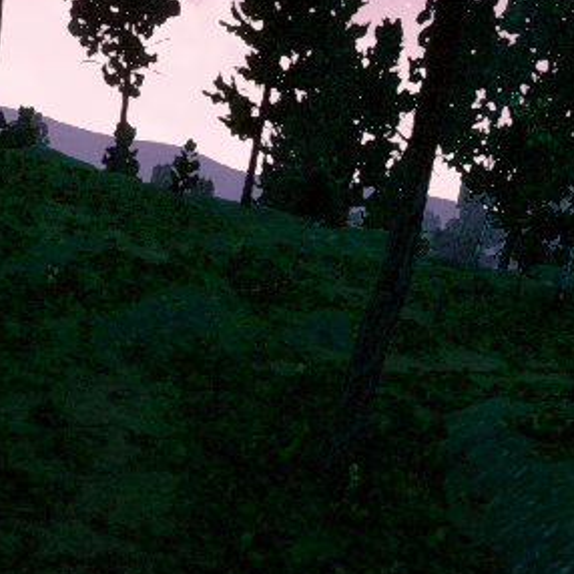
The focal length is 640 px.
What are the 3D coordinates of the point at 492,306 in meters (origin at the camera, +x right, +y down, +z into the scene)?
(9.71, 1.18, 32.81)

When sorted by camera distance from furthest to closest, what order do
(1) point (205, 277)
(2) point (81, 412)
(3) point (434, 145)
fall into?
(1) point (205, 277), (2) point (81, 412), (3) point (434, 145)

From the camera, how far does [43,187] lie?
107 feet

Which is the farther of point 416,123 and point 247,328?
point 247,328

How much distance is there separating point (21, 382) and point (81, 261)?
8989 millimetres

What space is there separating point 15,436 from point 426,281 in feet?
85.3

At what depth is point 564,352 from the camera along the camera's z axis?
88.2 ft

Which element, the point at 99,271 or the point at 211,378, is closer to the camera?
the point at 211,378

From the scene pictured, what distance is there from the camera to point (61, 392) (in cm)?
1452

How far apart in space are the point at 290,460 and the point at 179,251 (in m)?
16.4

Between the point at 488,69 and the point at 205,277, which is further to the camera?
the point at 488,69

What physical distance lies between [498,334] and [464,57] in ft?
135

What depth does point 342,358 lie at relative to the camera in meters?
20.7

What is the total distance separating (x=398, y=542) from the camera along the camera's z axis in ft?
35.8

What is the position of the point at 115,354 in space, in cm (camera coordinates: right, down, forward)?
(-486, 190, 1762)

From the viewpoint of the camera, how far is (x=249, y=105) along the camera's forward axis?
4837 centimetres

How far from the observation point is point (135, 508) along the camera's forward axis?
10.3 meters

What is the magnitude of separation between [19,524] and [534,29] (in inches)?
3140

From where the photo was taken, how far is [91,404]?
14263 millimetres

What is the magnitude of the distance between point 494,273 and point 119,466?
34147mm

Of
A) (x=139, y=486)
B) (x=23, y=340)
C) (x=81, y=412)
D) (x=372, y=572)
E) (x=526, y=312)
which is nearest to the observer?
(x=372, y=572)

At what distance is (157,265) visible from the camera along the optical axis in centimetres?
2327

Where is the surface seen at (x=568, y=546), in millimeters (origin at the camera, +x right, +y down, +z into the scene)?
(4346, 4064, 10021)
